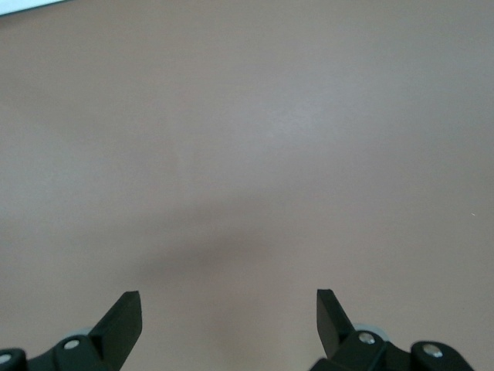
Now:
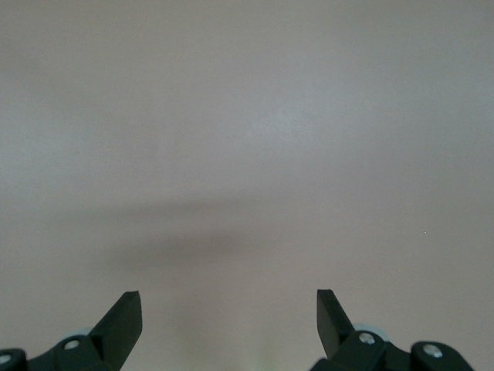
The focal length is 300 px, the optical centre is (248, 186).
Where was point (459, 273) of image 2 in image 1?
out of view
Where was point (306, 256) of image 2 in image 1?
[346, 254]
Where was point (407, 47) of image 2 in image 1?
[428, 18]
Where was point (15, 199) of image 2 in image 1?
[42, 233]
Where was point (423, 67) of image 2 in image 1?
[448, 37]
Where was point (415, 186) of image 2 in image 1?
[455, 166]
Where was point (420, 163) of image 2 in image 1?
[457, 140]
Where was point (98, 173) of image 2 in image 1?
[120, 196]
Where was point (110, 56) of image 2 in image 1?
[117, 75]
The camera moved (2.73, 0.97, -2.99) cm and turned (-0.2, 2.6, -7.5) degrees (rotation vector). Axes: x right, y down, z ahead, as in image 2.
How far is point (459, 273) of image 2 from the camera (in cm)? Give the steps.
In image 1: out of view, so can't triangulate
Estimated depth: about 66.1 cm
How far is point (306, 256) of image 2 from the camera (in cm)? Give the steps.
In image 1: (346, 254)
Lens distortion: small
Without the rotation = (346, 254) rotated by (0.2, -2.6, 7.5) degrees = (322, 263)
Disparity in x = 322 - 306 = 16 px
Pixels from centre = 322 - 248 = 74 px
Depth = (focal length * move right - pixels from centre * move ahead) / disparity = (300 * 2.73 - 74 * (-2.99)) / 16 = (819 - (-221.26)) / 16 = 1040.26 / 16 = 65.0 cm
